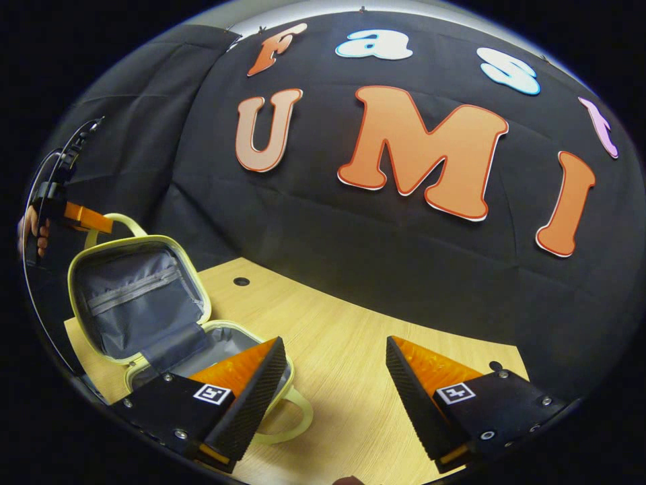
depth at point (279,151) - 541 millimetres
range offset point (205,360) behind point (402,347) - 187 millimetres
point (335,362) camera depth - 388 millimetres
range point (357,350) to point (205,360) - 330 millimetres
